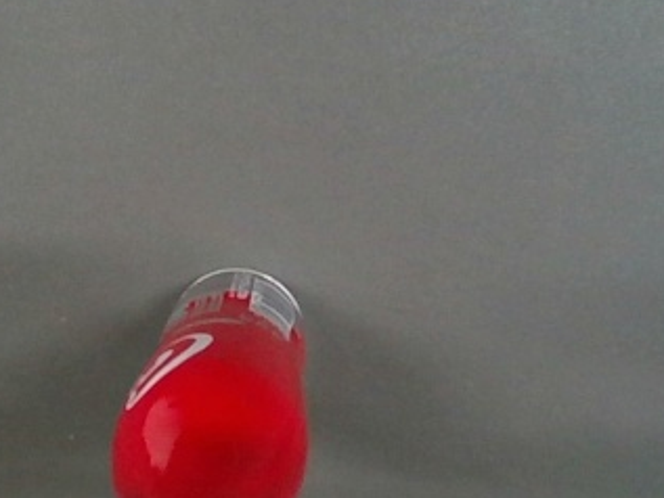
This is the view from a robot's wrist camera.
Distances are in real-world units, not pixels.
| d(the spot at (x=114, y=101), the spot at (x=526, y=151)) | 0.153 m |
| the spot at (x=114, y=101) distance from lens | 0.293 m |
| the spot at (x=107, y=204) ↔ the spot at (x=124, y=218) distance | 0.008 m |
